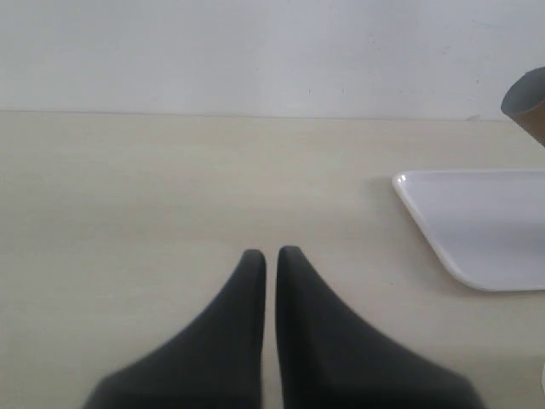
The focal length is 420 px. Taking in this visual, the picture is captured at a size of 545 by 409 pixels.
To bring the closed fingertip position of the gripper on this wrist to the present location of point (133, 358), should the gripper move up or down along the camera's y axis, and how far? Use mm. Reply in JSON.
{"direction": "down", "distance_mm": 90}

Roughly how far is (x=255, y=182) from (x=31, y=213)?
9.46 inches

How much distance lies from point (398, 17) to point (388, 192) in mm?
278

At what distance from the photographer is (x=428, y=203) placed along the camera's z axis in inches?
18.58

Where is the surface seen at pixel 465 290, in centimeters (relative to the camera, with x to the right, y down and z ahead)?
(16.7, 9.0, 36.4)

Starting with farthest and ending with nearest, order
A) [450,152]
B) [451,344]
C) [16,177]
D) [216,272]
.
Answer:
1. [450,152]
2. [16,177]
3. [216,272]
4. [451,344]

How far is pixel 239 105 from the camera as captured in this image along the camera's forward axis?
67.2cm

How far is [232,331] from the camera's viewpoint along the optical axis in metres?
0.072

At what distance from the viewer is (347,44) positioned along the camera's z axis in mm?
626

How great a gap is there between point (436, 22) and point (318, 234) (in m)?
0.392

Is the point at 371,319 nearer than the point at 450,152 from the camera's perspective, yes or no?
Yes

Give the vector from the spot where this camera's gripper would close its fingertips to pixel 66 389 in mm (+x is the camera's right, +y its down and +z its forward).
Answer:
(-135, 102, 158)

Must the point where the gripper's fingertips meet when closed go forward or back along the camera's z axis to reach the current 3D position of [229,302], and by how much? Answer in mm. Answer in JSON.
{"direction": "back", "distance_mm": 36}

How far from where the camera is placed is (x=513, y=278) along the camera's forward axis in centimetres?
37.7

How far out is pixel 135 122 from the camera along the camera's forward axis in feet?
2.117

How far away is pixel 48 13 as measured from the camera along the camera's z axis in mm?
593

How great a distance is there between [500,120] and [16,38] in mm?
754

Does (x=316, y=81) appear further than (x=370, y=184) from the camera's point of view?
Yes

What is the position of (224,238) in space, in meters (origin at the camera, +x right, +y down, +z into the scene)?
(-0.046, 0.052, 0.413)

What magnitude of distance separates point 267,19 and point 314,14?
0.220 feet

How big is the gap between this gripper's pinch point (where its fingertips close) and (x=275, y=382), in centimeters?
20.0

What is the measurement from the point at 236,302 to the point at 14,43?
684 mm

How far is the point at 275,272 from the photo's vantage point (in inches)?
4.77

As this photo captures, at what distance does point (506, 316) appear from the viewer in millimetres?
342

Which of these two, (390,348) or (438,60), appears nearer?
(390,348)

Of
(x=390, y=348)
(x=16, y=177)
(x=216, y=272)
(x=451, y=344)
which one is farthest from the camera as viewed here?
(x=16, y=177)

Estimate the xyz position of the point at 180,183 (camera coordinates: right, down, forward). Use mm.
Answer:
(-108, -2, 498)
